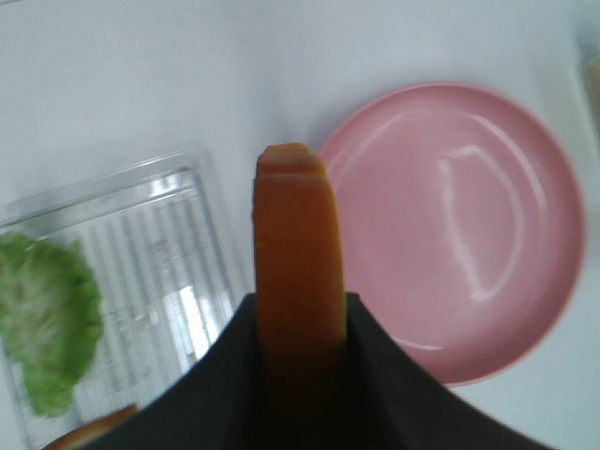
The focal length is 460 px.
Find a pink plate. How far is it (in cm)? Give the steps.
Pixel: (461, 210)
Edge pixels: (433, 84), (488, 375)
Size in pixels = √((488 - 433)² + (375 - 84)²) = 296 px
Actual size ≈ 20.7 cm
Depth = focal length × actual size / size in pixels = 460 × 20.7 / 296 = 32.2 cm
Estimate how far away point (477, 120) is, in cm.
34.6
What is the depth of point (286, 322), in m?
0.088
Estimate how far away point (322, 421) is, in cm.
8.7
